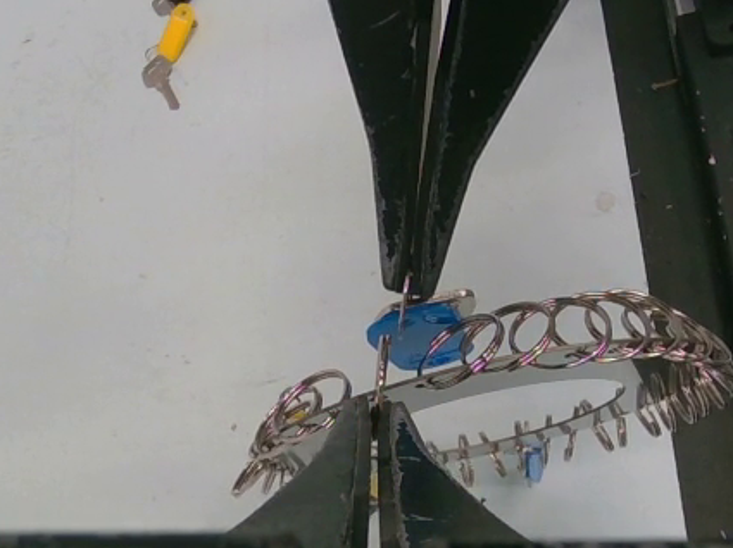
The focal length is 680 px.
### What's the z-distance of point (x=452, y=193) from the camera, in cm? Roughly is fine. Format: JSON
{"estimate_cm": 14}

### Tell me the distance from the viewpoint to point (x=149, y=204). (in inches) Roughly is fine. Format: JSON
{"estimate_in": 20}

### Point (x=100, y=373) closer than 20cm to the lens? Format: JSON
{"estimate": false}

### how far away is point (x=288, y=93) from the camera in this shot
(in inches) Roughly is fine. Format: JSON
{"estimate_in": 19}

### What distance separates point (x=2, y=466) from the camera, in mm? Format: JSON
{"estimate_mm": 459}

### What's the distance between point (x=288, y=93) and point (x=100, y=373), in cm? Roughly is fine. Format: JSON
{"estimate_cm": 23}

